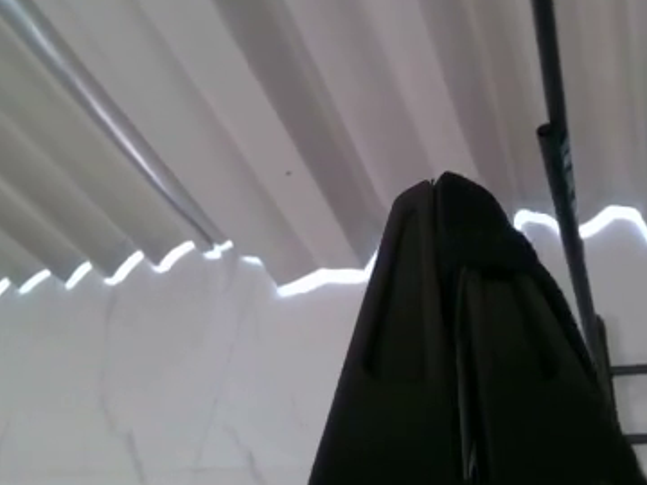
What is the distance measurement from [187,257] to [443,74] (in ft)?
3.283

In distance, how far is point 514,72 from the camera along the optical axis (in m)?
1.234

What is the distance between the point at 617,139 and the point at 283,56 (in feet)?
2.501

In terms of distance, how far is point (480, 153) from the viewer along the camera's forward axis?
1394mm

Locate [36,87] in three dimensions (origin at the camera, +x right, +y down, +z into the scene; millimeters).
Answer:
(-667, -367, 1448)

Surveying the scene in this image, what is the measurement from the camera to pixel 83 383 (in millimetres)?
1719

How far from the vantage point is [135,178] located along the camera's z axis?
1.674 meters

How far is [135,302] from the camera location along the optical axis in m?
1.831

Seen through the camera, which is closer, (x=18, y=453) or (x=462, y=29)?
(x=462, y=29)

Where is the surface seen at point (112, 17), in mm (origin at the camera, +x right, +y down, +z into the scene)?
(-431, -467, 1250)

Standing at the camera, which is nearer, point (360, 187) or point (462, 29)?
point (462, 29)

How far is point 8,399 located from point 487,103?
5.106 feet

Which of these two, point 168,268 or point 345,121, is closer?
point 345,121

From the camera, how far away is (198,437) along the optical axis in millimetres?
1464

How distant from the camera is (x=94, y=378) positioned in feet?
5.621

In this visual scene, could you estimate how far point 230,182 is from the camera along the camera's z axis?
5.163ft

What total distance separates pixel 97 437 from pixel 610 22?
60.59 inches

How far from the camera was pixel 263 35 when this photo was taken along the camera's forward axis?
124.6 cm

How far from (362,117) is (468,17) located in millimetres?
343

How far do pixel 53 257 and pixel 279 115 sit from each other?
102.4 centimetres

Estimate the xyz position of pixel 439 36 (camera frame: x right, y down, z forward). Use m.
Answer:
(0.240, -0.422, 1.175)
